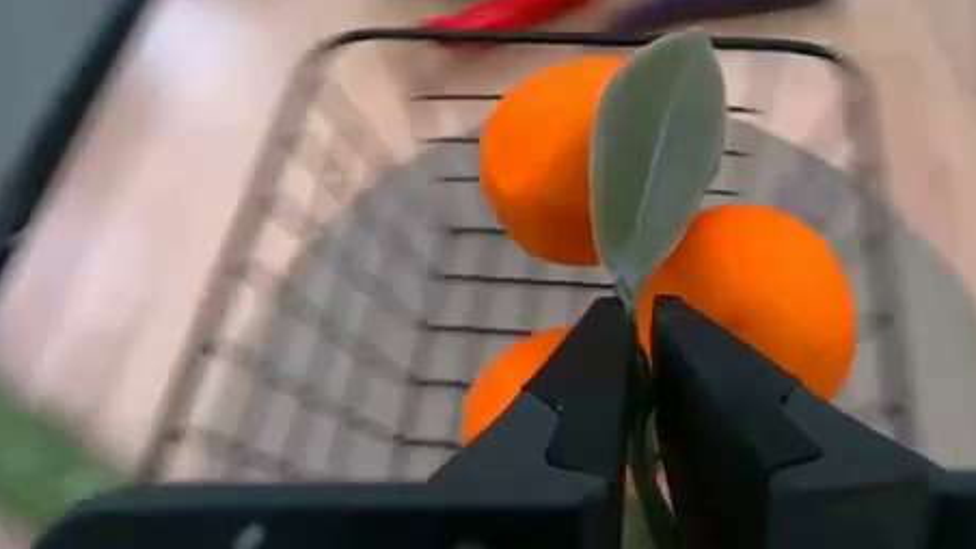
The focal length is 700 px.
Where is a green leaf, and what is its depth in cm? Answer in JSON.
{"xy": [657, 145], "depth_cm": 10.6}
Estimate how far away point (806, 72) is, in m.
0.428
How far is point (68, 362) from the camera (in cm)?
36.6
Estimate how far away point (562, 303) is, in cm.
36.0
